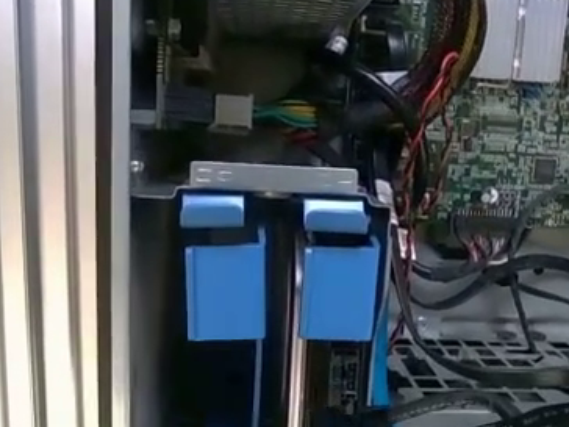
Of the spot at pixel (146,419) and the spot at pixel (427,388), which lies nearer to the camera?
The spot at pixel (146,419).
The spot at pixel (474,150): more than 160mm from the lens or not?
Yes.
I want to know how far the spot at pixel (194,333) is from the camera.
166mm.
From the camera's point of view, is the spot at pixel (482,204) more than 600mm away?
No.
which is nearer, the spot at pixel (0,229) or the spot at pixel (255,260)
The spot at pixel (255,260).
